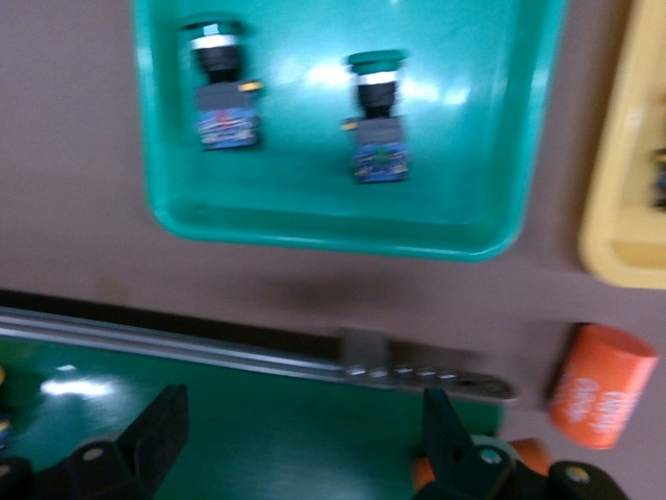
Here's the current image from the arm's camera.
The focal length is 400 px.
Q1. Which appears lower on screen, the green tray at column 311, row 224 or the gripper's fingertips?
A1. The gripper's fingertips are lower in the frame.

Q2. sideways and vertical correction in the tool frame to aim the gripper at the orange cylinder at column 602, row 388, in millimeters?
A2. The gripper should go 202 millimeters right and 51 millimeters down.

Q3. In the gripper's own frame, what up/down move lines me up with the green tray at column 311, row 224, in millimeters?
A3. The up/down offset of the green tray at column 311, row 224 from the tool axis, in gripper coordinates, is 64 millimeters up.

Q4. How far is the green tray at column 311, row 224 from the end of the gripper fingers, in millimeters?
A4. Something like 149 millimeters.

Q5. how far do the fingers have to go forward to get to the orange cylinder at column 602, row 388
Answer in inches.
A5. Still 4.5 inches.

